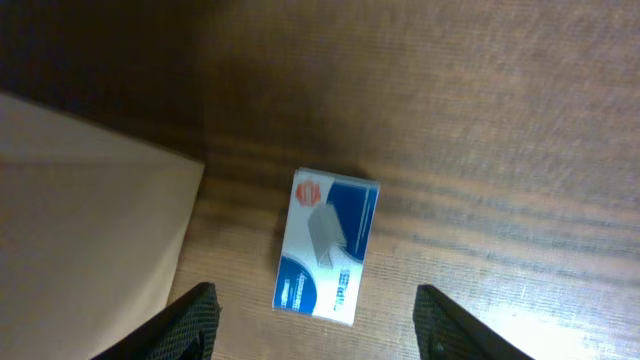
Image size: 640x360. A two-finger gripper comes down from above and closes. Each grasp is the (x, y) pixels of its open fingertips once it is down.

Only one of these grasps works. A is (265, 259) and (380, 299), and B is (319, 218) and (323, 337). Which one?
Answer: A

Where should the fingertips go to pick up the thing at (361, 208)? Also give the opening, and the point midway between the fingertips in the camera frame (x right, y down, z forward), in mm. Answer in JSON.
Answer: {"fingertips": [[263, 228], [394, 256]], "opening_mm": 53, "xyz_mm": [4, 25, 130]}

